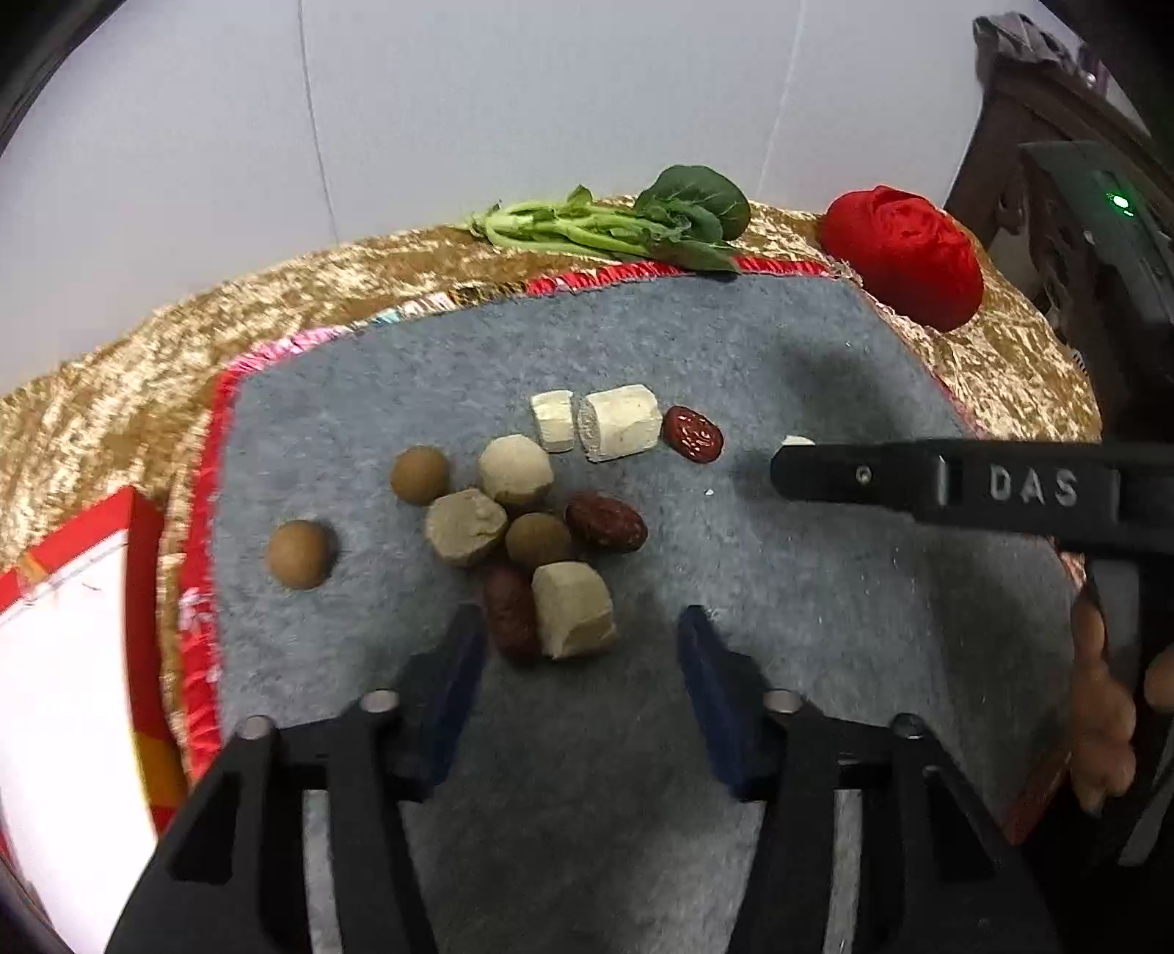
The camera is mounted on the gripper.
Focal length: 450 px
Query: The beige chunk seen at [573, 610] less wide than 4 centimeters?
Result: Yes.
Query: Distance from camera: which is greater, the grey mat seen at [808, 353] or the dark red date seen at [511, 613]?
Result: The grey mat.
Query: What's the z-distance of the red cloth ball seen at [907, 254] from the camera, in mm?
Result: 254 millimeters.
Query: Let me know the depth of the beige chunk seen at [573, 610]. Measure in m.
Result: 0.128 meters.
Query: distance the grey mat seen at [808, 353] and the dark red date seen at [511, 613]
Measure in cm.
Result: 21.2 centimeters.
